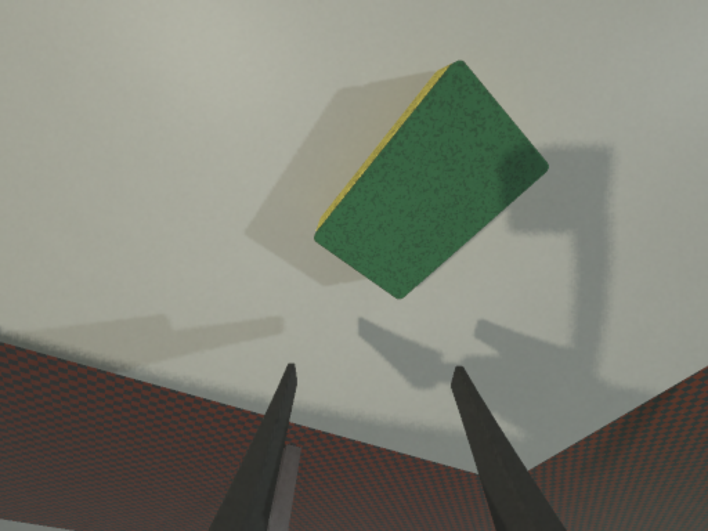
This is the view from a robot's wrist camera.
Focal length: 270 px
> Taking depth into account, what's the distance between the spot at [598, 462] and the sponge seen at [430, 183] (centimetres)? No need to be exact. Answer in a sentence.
The segment joining the spot at [598, 462] and the sponge seen at [430, 183] has a length of 289 cm.
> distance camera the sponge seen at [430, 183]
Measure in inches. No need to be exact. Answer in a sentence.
The camera is separated from the sponge seen at [430, 183] by 5 in.
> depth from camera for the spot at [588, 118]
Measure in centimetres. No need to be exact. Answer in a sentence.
From the lens, the spot at [588, 118] is about 13 cm away.
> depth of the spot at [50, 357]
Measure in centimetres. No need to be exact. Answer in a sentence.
From the viewpoint of this photo, the spot at [50, 357] is 144 cm away.
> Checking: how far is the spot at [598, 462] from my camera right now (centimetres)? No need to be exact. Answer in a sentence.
The z-distance from the camera to the spot at [598, 462] is 194 cm.
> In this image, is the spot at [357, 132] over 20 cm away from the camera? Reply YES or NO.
NO.
